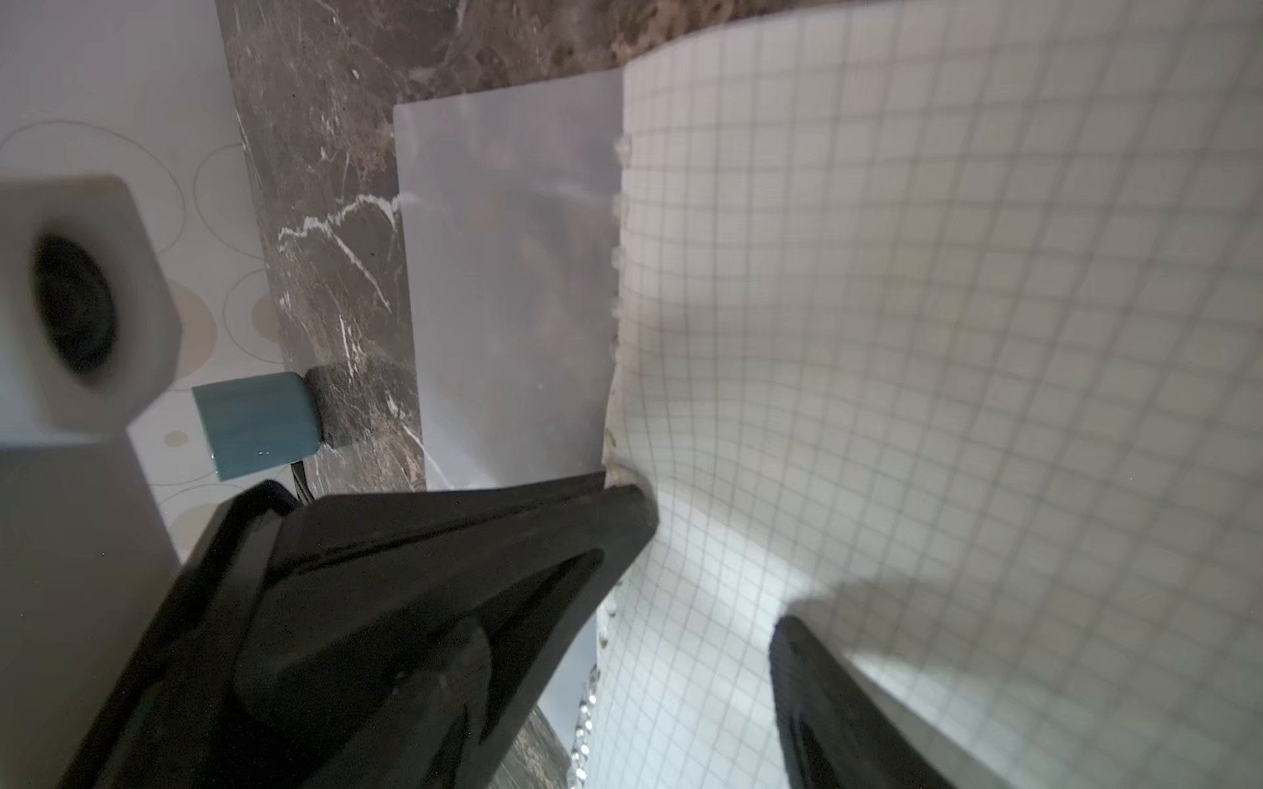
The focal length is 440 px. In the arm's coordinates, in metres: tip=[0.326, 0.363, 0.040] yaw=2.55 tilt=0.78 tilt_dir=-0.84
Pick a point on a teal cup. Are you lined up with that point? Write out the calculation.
Teal cup: pixel (260, 423)
Where the gripper would land if lowered vertically: (696, 586)
Offset right in the picture: about -0.396 m
Offset up in the picture: about -0.051 m (as if seen from straight overhead; perspective puts the point's pixel above the landing spot)
Picture right, in the arm's axes = (cos(yaw), sin(yaw)) = (cos(2.55), sin(2.55)) = (-0.830, 0.558)
Picture up, in the arm's axes = (-sin(yaw), cos(yaw)) = (-0.558, -0.830)
Move = offset right * picture right + offset up * picture up = -0.396 * (-0.830, 0.558) + (-0.051) * (-0.558, -0.830) = (0.357, -0.179) m
New position = tip + move = (0.326, 0.363) + (0.357, -0.179) = (0.683, 0.184) m
Length of the move = sqrt(0.357^2 + (-0.179)^2) = 0.399 m
Lined up (within 0.02 m)? 0.399 >= 0.02, so no
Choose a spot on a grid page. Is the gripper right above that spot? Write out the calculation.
Grid page: pixel (936, 423)
Where the gripper would land if lowered vertically: (696, 586)
Offset right in the picture: about 0.042 m
Offset up in the picture: about 0.052 m
Picture right, in the arm's axes = (cos(yaw), sin(yaw)) = (cos(2.55), sin(2.55)) = (-0.830, 0.558)
Picture up, in the arm's axes = (-sin(yaw), cos(yaw)) = (-0.558, -0.830)
Move = offset right * picture right + offset up * picture up = 0.042 * (-0.830, 0.558) + 0.052 * (-0.558, -0.830) = (-0.064, -0.020) m
New position = tip + move = (0.326, 0.363) + (-0.064, -0.020) = (0.262, 0.343) m
Length of the move = sqrt((-0.064)^2 + (-0.020)^2) = 0.067 m
Lined up (within 0.02 m)? 0.067 >= 0.02, so no
